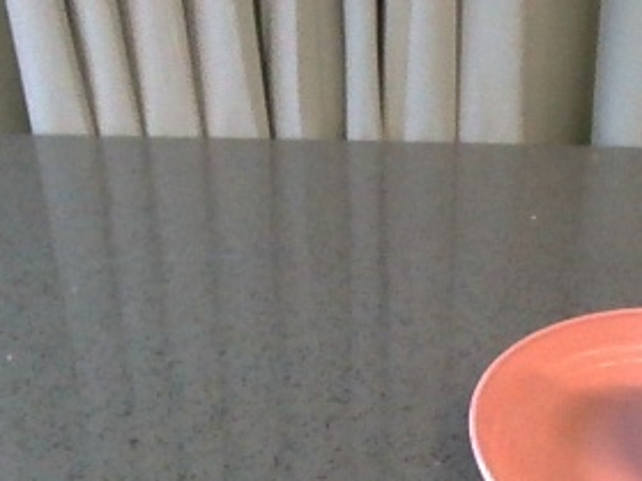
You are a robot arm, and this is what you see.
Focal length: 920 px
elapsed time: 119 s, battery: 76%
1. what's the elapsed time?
119 s
2. For this image, determine the depth of the plate at pixel (587, 472). Measure in cm.
34.1
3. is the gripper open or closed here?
Can't tell, gripper not visible
4. For this image, is the surface at (215, 97) less than 49cm away from the camera?
Nope.
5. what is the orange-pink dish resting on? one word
Table
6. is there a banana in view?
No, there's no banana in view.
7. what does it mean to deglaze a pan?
Loosening browned bits with liquid
8. The surface at (525, 81) — depth? Measure in cm.
73.0
9. What's the depth to the surface at (116, 86)? Measure in cm.
77.0
